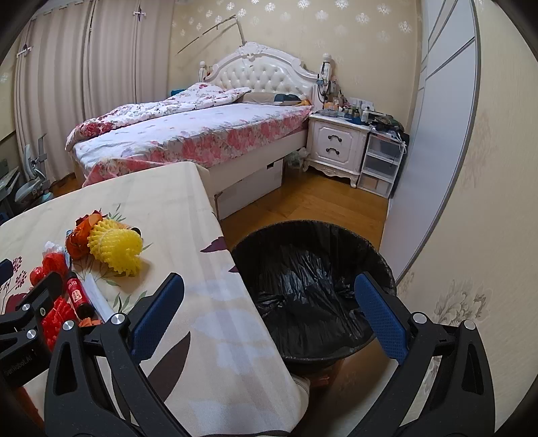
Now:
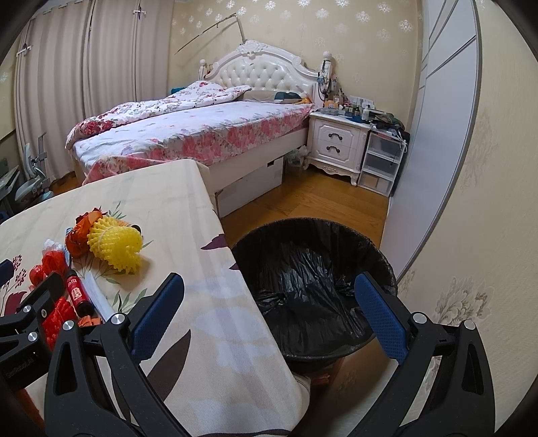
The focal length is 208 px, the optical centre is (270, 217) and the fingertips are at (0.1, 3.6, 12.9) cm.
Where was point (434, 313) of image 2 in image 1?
[434, 314]
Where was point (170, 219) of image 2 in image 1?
[170, 221]
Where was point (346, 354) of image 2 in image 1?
[345, 355]
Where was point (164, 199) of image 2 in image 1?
[164, 202]
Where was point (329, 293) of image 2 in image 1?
[328, 296]
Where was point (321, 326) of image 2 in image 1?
[320, 328]
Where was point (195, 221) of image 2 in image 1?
[195, 223]
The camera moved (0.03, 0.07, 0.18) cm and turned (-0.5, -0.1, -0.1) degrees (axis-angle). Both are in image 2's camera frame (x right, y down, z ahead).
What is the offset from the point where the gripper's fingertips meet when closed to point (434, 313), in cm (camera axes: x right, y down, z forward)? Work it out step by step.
Same point in image 1: (434, 314)
Lens distortion: too large to triangulate
Depth ≈ 20.1 cm
Right of the camera ≈ 23.4 cm
Down from the camera ≈ 13.7 cm
Offset = (right, down, depth) - fingertips = (23.4, 13.7, 20.1) - (0.1, 3.6, 12.9) = (23.3, 10.1, 7.2) cm
Between the fingers? no
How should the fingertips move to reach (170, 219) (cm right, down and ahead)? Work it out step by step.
Same point in image 1: (170, 221)
Lens distortion: small
Without the rotation = (170, 221) rotated by (0.5, 0.1, 0.1) degrees = (170, 219)
Shift in x = 170 - 170 = 0 px, too small to triangulate
Depth ≈ 27.3 cm
Right of the camera ≈ -14.1 cm
Down from the camera ≈ 0.2 cm
Offset = (right, down, depth) - fingertips = (-14.1, 0.2, 27.3) - (0.1, 3.6, 12.9) = (-14.2, -3.4, 14.4) cm
Between the fingers? no
